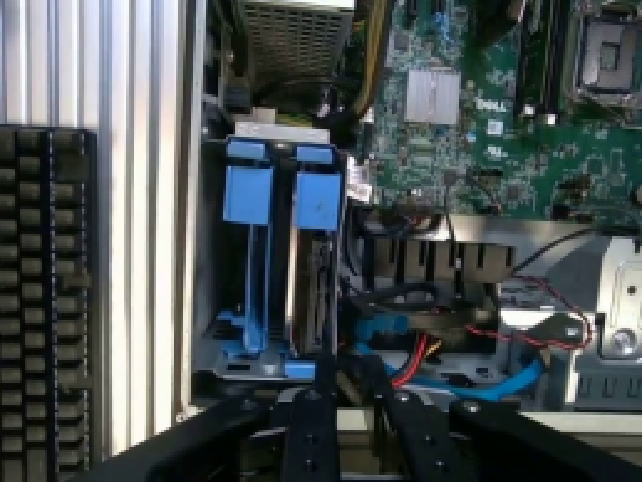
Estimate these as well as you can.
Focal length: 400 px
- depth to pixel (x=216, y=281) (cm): 24.7
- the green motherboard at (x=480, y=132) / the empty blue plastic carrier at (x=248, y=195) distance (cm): 23.7
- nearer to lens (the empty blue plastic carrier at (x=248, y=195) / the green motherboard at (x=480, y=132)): empty blue plastic carrier
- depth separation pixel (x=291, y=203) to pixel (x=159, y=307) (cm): 12.4
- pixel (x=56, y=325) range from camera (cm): 31.1
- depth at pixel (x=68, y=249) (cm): 30.5
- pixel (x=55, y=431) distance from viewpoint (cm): 32.1
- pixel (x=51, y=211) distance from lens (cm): 30.3
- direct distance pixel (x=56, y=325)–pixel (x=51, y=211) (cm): 9.1
